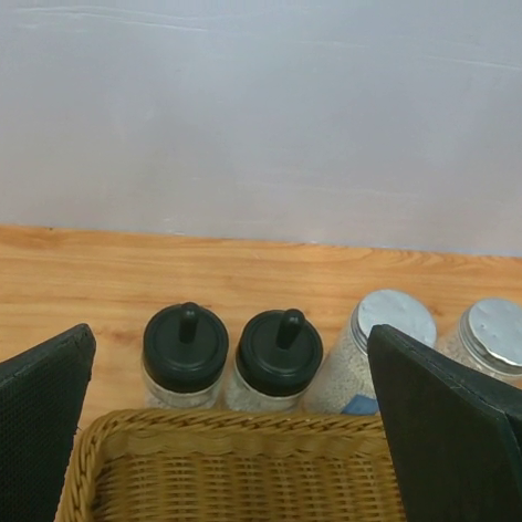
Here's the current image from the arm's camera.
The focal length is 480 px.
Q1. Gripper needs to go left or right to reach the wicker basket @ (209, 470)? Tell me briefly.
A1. From what I can see, left.

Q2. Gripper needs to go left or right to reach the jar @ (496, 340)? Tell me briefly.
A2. From what I can see, right.

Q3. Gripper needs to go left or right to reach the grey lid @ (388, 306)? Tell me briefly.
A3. From what I can see, right.

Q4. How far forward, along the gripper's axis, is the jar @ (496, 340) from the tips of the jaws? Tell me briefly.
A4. 9.5 cm along the approach axis.

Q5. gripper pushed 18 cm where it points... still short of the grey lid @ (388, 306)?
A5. no

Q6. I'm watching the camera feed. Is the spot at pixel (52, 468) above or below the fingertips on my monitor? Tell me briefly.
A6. The spot at pixel (52, 468) appears below the fingertips in the picture.

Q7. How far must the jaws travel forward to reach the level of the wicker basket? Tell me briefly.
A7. Roughly 4.1 cm ahead of the tips.

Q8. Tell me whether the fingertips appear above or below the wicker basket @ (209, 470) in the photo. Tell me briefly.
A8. The fingertips appear above the wicker basket @ (209, 470) in the photo.

